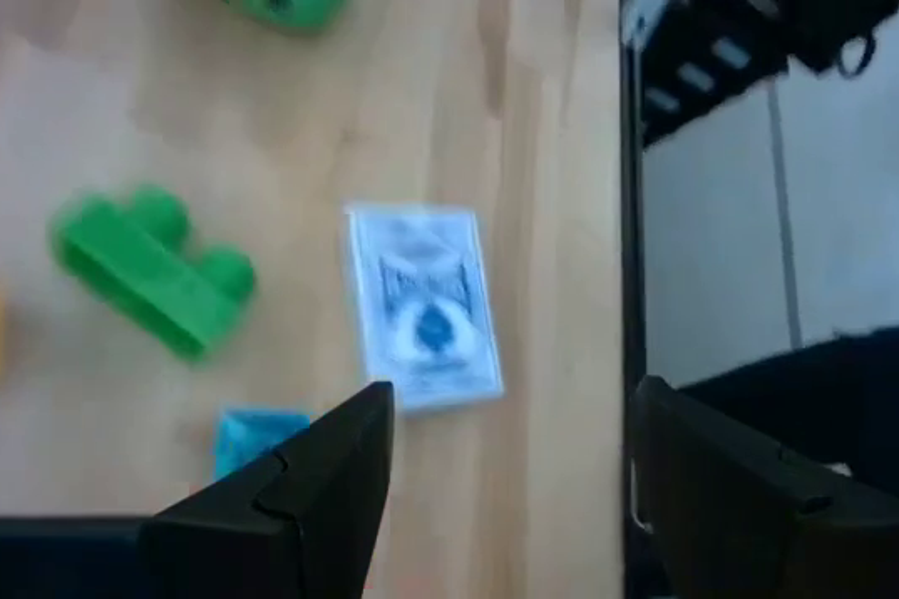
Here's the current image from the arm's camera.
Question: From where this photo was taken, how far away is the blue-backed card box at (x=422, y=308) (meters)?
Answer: around 0.245 meters

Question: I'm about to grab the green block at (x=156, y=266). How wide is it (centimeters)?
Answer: around 4.1 centimeters

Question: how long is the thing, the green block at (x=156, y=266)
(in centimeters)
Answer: around 6.3 centimeters

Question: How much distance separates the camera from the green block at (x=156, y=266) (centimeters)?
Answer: around 18.3 centimeters

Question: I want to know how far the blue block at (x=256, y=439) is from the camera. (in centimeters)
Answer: around 19.6 centimeters

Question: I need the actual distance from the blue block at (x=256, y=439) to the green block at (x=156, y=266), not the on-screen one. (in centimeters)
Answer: around 7.0 centimeters

